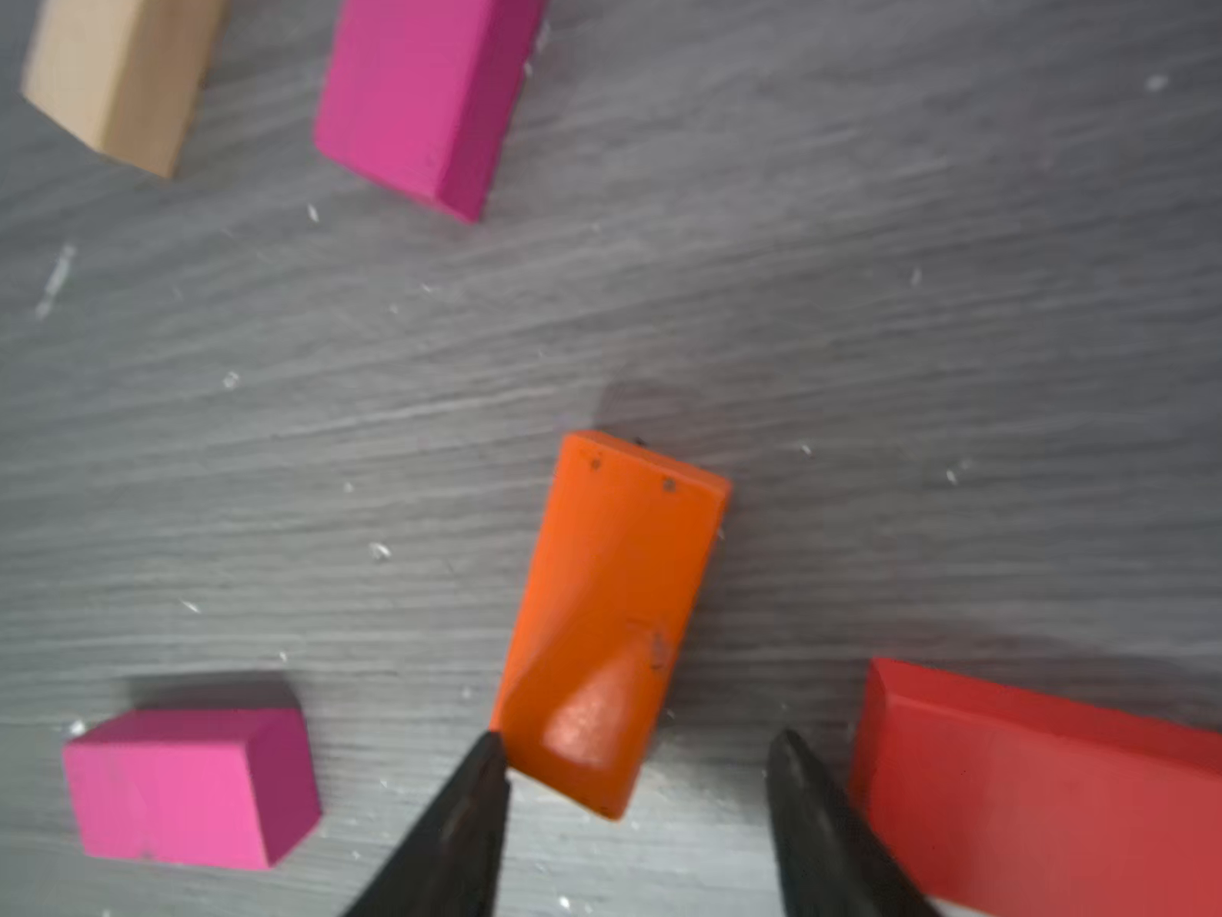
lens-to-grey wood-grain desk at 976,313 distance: 84 millimetres
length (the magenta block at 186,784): 63 millimetres
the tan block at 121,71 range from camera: 104 millimetres
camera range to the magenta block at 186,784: 117 millimetres
